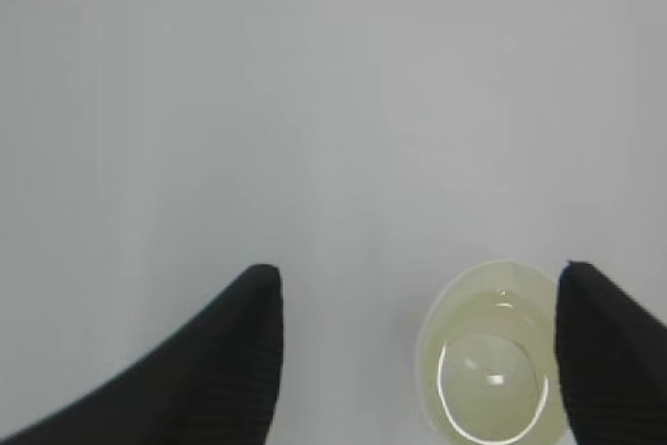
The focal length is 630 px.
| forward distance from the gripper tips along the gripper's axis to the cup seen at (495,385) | 15 cm |
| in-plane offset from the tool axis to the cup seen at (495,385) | 4 cm right and 15 cm down |
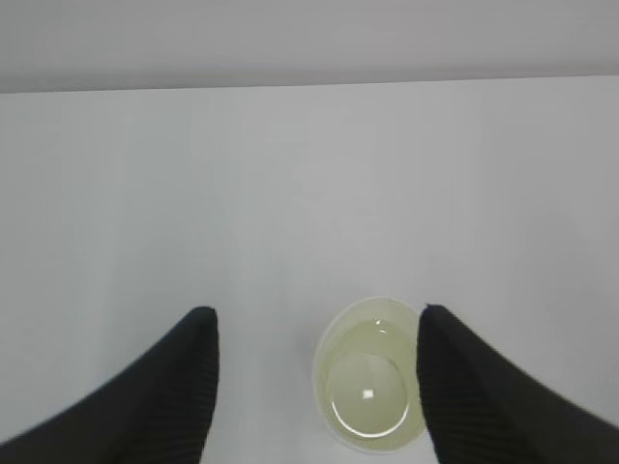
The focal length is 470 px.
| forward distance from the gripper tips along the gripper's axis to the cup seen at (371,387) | 15 cm |
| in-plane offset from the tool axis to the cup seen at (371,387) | 4 cm right and 15 cm down |
